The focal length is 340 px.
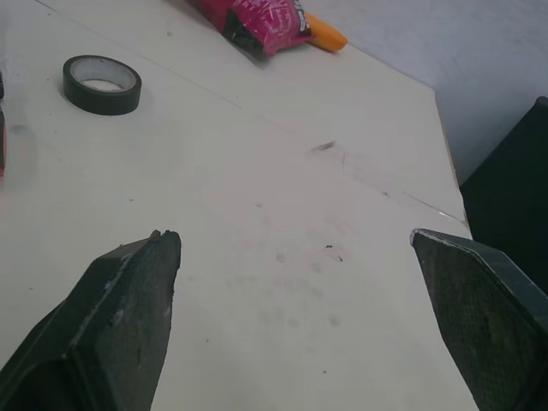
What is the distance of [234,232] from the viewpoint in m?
0.209

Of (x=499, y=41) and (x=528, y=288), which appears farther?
(x=499, y=41)

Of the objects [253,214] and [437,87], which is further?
[437,87]

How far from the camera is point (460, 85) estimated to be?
628 millimetres

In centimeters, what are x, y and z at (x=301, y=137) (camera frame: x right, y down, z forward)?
(2.8, -6.8, 32.4)

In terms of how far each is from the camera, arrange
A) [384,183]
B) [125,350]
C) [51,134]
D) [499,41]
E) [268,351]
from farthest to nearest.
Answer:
[499,41] > [384,183] > [51,134] > [268,351] > [125,350]

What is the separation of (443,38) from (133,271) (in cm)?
69.4

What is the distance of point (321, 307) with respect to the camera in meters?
0.193

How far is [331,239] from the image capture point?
0.781 ft

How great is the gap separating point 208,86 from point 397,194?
0.208m

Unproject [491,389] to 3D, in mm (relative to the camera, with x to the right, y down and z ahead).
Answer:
(44, 36, 67)

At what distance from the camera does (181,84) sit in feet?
1.003

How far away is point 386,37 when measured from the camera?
610 mm

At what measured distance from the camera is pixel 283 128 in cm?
32.3

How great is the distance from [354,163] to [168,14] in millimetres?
287

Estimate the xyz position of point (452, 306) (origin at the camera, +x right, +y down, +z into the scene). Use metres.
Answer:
(0.043, 0.024, 0.081)

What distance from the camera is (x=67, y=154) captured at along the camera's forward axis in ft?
0.660

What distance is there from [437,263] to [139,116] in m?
0.232

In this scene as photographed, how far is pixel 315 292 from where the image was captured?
0.200m

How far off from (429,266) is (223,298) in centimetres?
11.1

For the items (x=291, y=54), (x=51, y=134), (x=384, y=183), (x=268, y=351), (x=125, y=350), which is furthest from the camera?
(x=291, y=54)

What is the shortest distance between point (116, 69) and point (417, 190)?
0.294 m

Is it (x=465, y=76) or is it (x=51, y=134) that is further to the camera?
(x=465, y=76)
